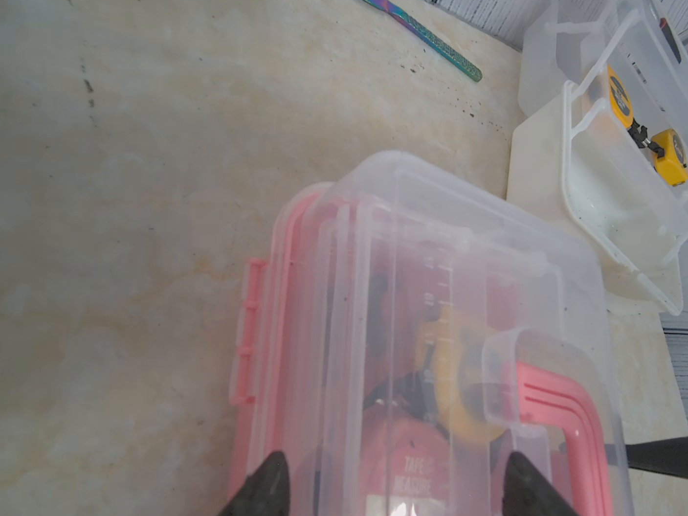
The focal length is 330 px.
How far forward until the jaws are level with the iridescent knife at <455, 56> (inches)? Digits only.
13.4
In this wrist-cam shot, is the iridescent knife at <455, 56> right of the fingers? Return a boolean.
true
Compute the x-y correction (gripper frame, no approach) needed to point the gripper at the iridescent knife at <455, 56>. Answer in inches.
right 2.9 and up 4.8
